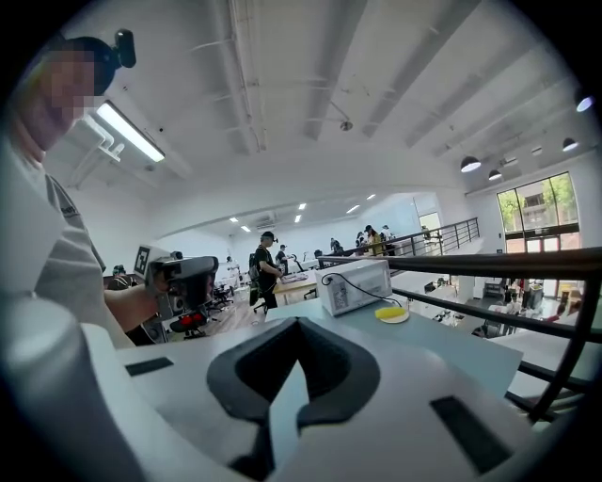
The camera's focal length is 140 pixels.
From the lens, the corn cob at 389,312 is about 0.61 m away.
Of the spot at 344,168 and the spot at 292,220, the shallower in depth is the spot at 344,168.
Measured from the camera, the spot at 203,190 is 2.33 m away.
The z-distance from the camera to the spot at 341,183 is 2.68 m.
The estimated distance from the spot at 292,220 to the corn cob at 389,312 is 4.55 m.
Between the spot at 400,149 and the spot at 365,341, the more distant from the lens is the spot at 400,149.
In camera coordinates, the spot at 382,122 has a depth of 2.26 m.
The real-world distance between the spot at 341,183 and the spot at 400,149 is approximately 2.27 m.
